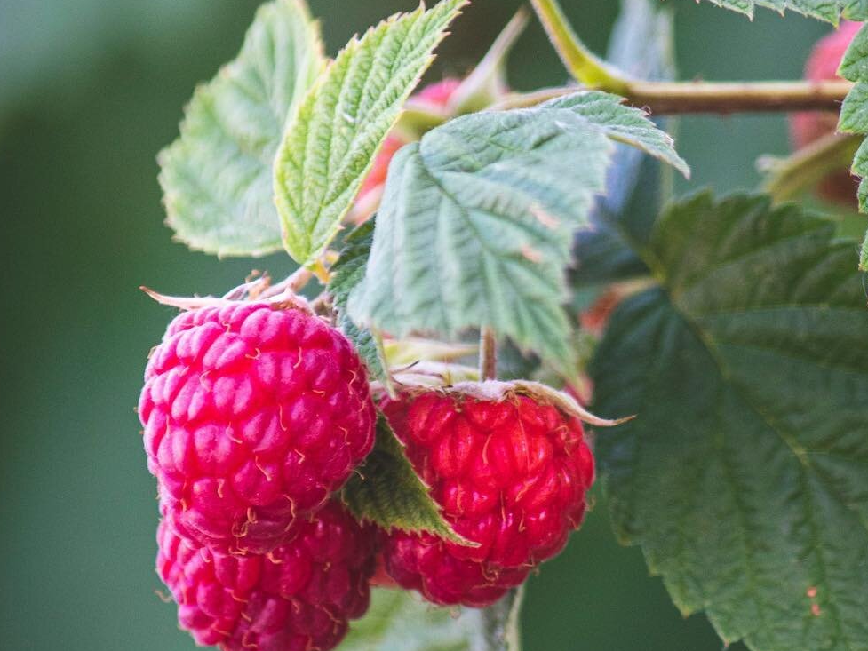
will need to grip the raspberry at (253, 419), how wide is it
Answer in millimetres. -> 20 millimetres.
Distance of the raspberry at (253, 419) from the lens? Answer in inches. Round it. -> 6 inches.
